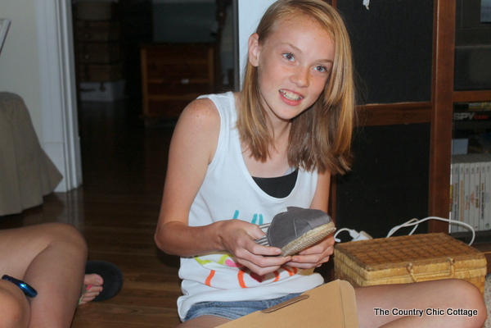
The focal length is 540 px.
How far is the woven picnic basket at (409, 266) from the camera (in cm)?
132.1
